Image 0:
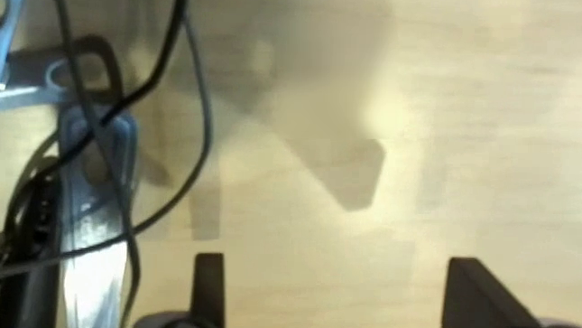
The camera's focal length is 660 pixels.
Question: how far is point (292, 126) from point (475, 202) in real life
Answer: 6.7 cm

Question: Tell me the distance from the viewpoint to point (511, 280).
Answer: 14.7 cm

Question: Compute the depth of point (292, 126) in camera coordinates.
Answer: 18.2 cm

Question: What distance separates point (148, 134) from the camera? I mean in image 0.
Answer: 17.0 cm

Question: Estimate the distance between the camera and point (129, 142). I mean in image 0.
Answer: 16.7 cm

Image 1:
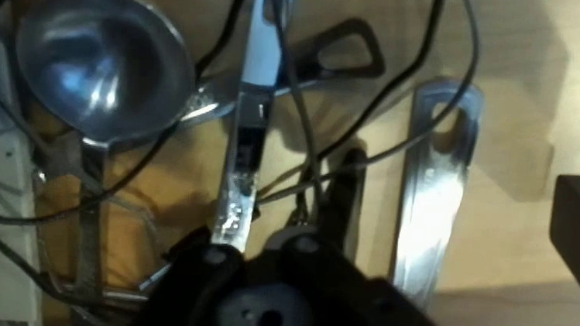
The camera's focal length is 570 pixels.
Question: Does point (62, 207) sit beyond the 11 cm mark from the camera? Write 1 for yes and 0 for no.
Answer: 1

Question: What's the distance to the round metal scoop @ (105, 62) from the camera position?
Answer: 15.3 cm

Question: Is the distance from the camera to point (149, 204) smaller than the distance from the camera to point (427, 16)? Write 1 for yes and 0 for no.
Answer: 0

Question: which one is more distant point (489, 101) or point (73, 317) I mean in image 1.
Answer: point (73, 317)

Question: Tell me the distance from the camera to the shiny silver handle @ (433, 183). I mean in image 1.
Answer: 17.5 cm

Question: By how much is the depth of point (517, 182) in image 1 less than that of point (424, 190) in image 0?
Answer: 3.2 cm

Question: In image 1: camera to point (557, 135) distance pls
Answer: 16.4 cm

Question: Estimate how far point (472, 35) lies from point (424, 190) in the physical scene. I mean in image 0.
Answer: 4.8 cm

